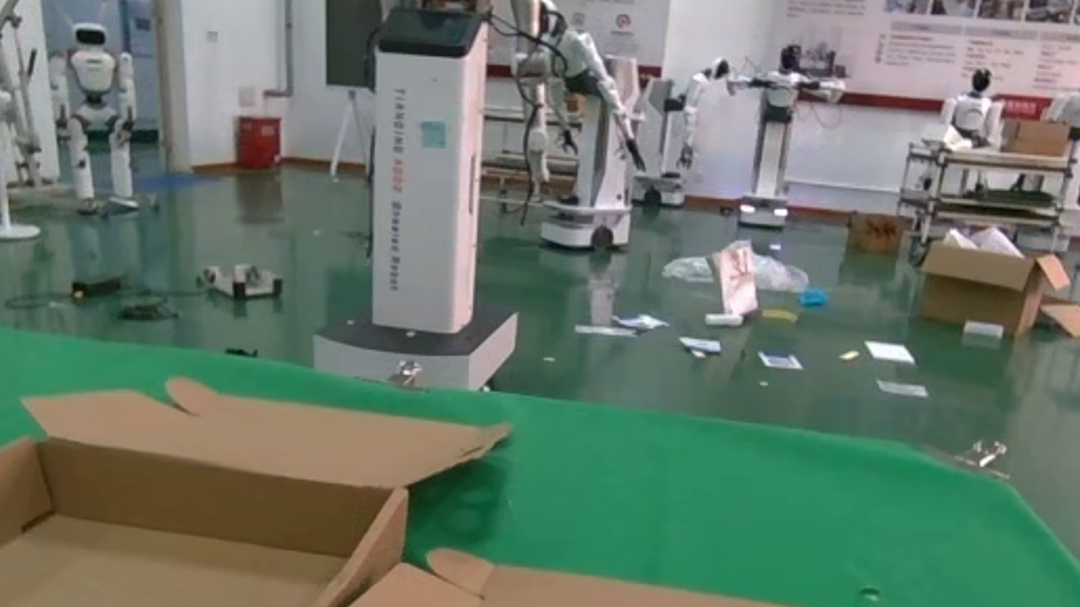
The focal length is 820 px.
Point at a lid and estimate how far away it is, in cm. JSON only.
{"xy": [271, 436], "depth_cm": 63.0}
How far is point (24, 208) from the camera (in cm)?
541.8
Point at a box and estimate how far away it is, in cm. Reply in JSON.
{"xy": [107, 587], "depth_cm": 46.0}
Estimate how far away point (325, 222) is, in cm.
581.9
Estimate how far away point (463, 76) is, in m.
2.404
